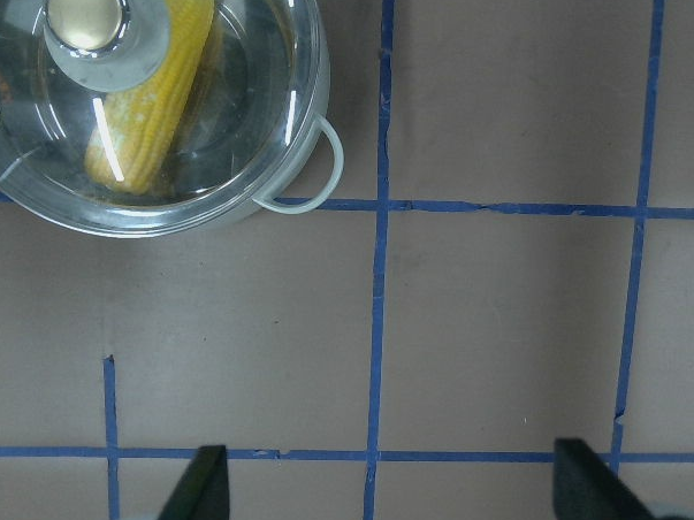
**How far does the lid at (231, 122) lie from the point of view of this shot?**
421 mm

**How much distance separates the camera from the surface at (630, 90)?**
466 mm

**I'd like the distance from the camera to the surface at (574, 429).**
511 mm

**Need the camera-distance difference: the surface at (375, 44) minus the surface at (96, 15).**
186 mm

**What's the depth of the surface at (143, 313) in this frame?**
484 mm

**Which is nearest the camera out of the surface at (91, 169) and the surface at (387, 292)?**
the surface at (91, 169)

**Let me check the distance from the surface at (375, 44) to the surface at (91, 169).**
252 mm

